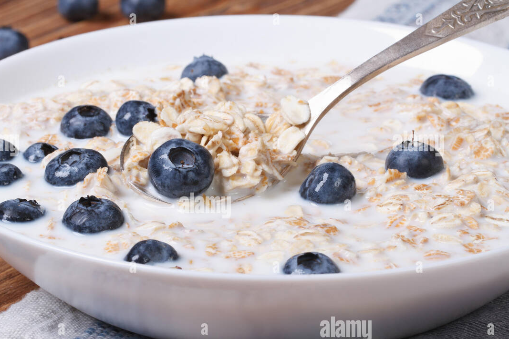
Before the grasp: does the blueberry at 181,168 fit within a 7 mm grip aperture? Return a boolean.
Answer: false
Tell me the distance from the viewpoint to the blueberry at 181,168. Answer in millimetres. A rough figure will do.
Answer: 302 mm
